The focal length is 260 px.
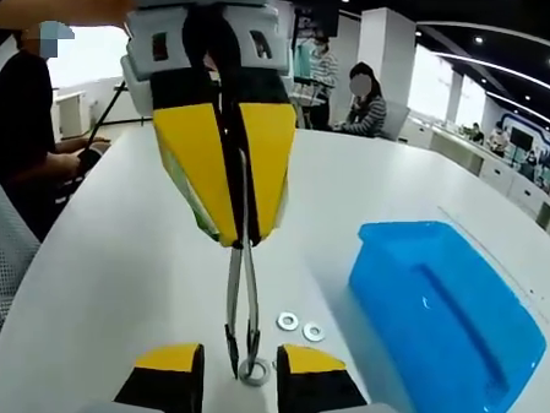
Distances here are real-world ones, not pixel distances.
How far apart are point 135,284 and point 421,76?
5.88 metres

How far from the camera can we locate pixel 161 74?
0.08 meters

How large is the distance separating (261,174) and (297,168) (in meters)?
0.36

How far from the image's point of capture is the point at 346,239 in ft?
0.86

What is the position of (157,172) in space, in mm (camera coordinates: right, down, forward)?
(-169, -53, 346)

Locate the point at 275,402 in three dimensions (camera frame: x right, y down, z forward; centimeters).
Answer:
(0.3, 10.5, 11.1)

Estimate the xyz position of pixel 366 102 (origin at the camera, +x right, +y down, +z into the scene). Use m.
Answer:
(0.791, -0.884, 1.970)

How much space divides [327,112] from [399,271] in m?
2.57

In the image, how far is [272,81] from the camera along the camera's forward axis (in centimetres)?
9.5

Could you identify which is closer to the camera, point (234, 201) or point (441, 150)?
point (234, 201)

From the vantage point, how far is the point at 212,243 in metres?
0.22

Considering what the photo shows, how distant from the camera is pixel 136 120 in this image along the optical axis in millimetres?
3710

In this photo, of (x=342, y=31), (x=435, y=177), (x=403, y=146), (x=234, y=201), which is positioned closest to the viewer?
(x=234, y=201)

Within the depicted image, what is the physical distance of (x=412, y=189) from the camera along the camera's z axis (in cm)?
45.2

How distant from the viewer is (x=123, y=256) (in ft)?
0.61

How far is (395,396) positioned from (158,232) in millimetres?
237

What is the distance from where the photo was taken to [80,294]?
142 mm

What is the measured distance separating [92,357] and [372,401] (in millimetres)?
172

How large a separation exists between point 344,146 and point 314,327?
0.55m

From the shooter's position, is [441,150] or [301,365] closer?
[301,365]

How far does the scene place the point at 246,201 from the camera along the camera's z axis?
7.9 centimetres

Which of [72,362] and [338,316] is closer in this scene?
[72,362]

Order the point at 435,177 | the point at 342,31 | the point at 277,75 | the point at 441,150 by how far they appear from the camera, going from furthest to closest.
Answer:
the point at 342,31, the point at 441,150, the point at 435,177, the point at 277,75
